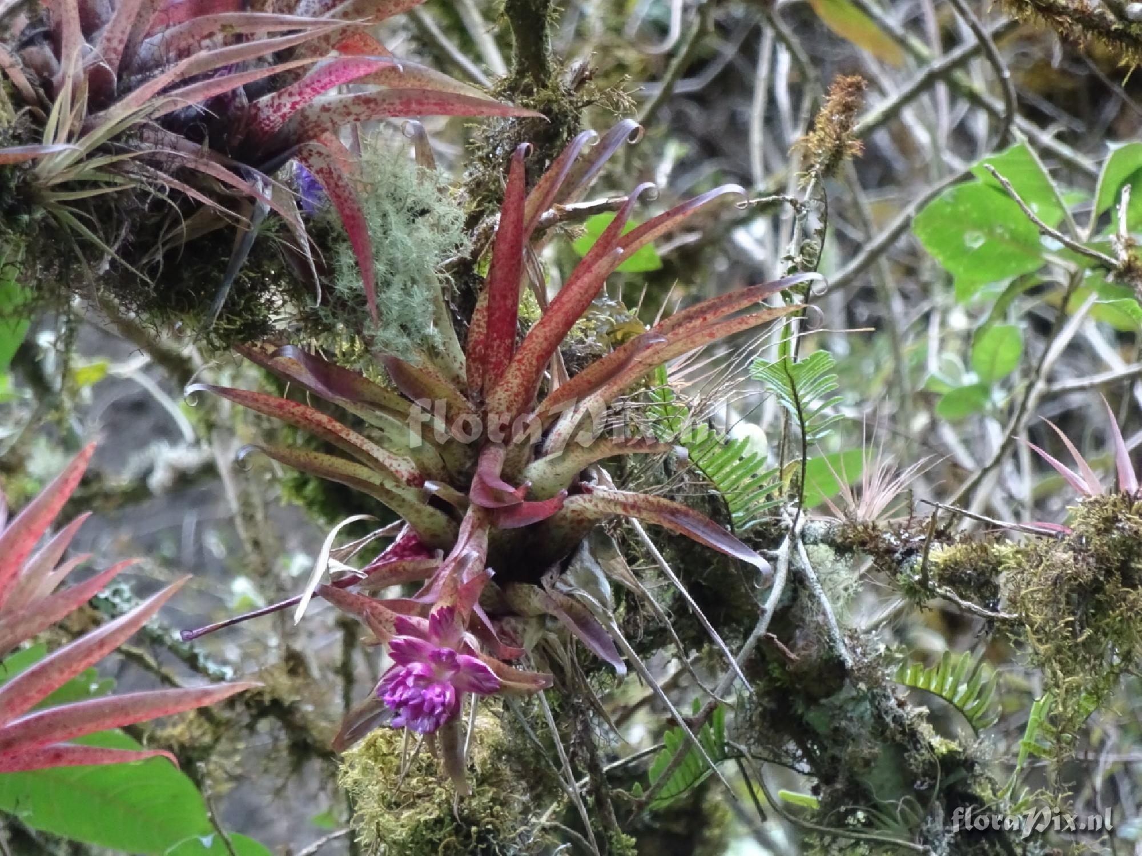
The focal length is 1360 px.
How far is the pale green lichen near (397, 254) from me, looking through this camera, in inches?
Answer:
31.7in
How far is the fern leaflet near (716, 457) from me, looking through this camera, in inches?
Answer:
34.6in
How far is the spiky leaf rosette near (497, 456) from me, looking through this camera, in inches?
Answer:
31.1in
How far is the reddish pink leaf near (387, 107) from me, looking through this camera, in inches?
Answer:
30.9in
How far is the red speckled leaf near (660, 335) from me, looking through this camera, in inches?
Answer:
29.9in
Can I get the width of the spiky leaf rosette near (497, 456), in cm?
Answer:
32.9cm
